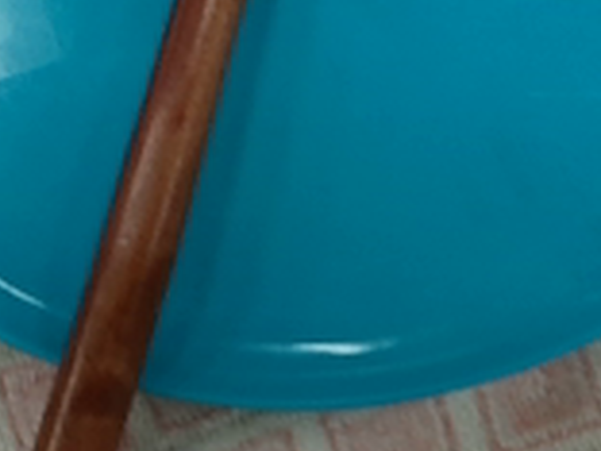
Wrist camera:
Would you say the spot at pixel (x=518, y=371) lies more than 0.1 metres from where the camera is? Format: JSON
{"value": true}
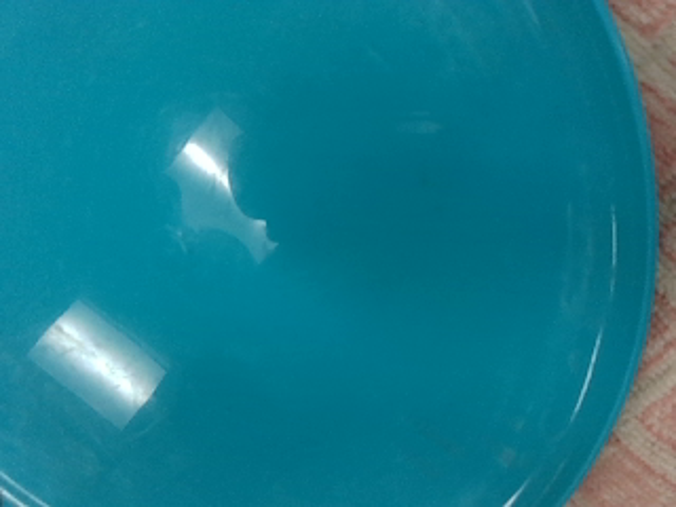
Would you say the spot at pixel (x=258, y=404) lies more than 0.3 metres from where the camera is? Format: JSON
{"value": false}
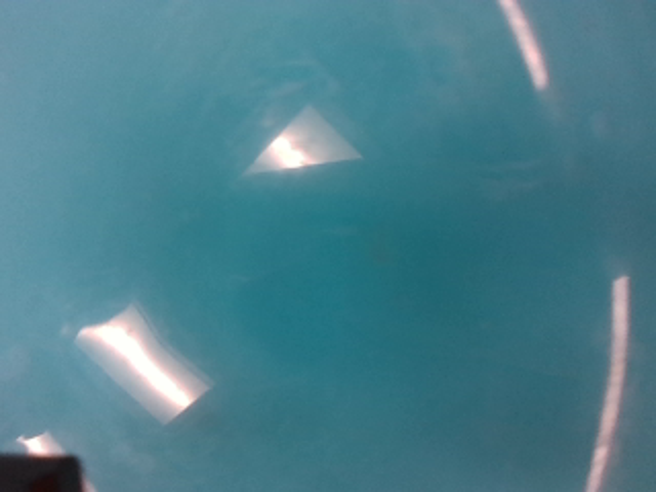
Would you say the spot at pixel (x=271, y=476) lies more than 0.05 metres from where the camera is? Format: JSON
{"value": true}
